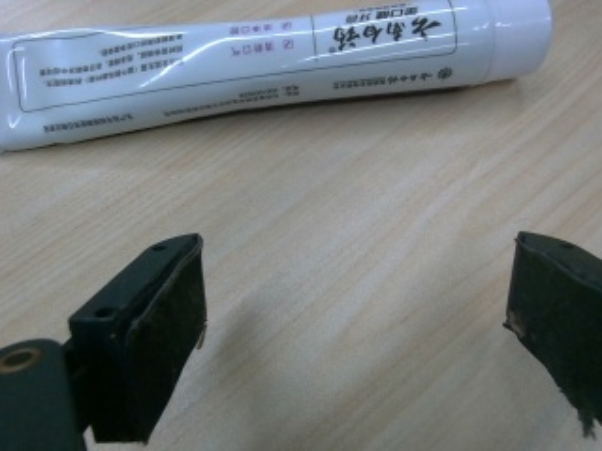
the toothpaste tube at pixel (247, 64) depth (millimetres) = 133
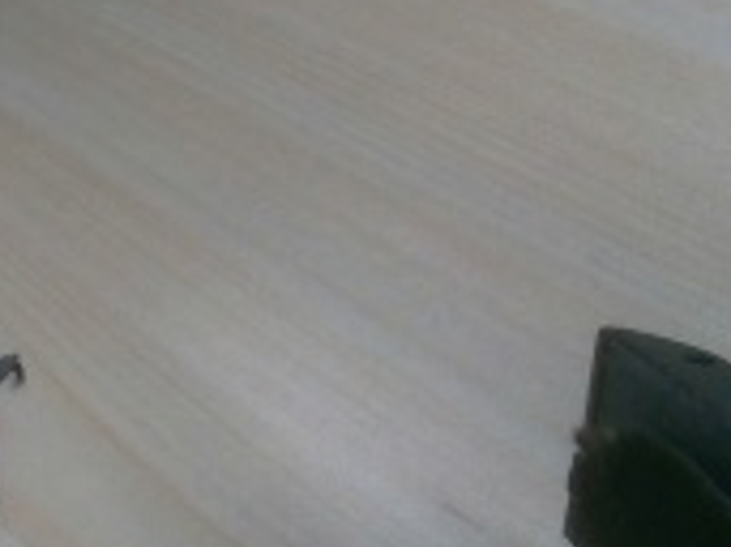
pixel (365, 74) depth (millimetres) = 184
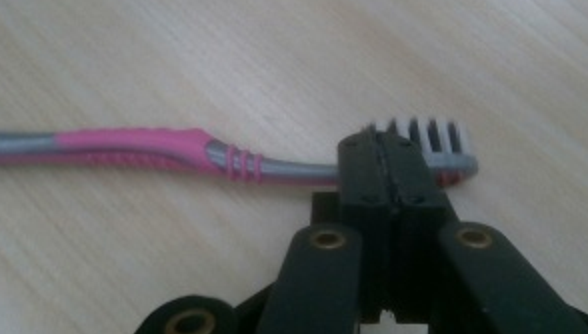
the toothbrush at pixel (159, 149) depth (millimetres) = 120
